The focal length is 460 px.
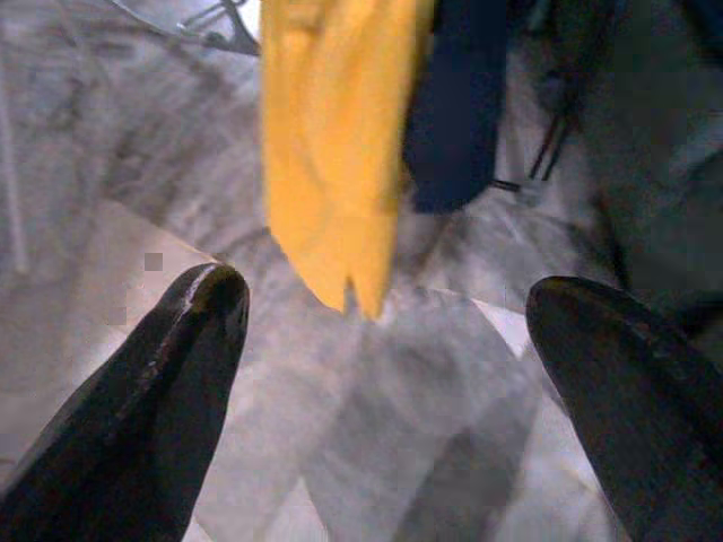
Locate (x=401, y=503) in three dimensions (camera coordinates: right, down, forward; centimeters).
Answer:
(5.6, 35.2, 69.2)

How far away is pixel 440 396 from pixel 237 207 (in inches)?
21.45

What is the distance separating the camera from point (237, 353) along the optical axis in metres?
0.094

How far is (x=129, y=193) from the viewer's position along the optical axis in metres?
0.923

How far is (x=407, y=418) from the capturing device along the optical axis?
0.764 meters

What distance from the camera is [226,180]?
978mm

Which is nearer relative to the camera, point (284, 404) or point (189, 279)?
point (189, 279)

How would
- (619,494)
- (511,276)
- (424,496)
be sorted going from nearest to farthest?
1. (619,494)
2. (424,496)
3. (511,276)

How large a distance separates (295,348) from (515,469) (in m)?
0.417

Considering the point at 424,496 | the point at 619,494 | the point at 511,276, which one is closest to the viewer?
the point at 619,494

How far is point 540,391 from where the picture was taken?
83.2 centimetres

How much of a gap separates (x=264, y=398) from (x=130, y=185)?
0.528 metres

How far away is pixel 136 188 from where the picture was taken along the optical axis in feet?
3.058

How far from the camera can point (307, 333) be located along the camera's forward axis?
819mm

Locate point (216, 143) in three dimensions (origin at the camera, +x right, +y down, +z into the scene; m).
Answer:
(-0.334, -0.285, 1.032)

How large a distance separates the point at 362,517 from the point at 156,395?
0.705 meters

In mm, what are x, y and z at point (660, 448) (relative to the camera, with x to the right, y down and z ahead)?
(41, 25, 64)

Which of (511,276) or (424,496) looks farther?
(511,276)

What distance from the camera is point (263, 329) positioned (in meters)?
0.812

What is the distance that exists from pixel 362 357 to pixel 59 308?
0.539 m

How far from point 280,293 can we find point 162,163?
407 mm

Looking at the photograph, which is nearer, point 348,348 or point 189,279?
point 189,279

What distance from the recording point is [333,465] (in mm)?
709
